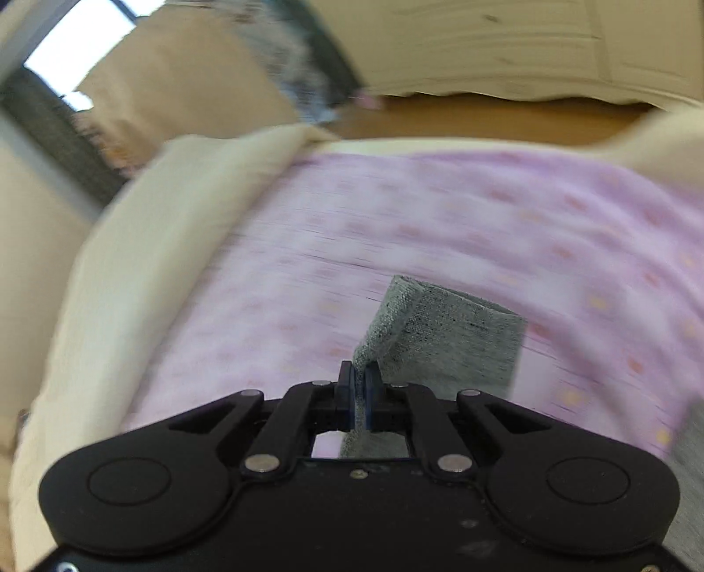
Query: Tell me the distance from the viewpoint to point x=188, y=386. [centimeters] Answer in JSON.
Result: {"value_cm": 40.7}
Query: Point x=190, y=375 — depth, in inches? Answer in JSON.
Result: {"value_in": 16.5}
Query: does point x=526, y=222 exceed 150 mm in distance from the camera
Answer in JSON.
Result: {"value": true}
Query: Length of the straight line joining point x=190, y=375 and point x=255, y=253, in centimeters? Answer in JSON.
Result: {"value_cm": 21.5}
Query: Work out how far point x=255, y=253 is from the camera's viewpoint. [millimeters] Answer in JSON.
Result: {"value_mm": 491}
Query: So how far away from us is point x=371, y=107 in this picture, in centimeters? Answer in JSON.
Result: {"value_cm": 200.6}
